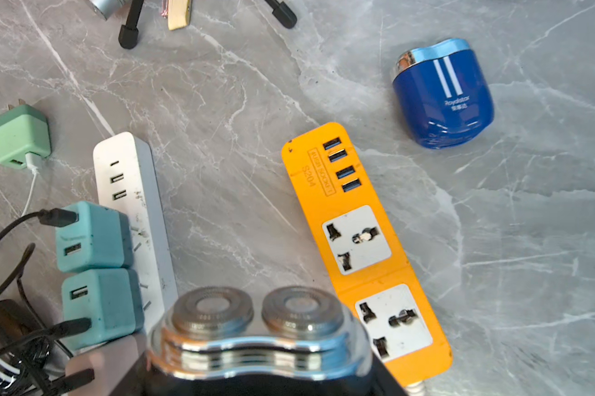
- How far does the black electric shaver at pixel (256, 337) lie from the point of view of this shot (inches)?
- roughly 2.5 inches
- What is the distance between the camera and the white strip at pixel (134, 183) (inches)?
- roughly 9.7 inches
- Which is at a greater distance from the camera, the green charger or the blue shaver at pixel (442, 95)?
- the green charger
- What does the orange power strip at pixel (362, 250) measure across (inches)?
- roughly 1.9 inches
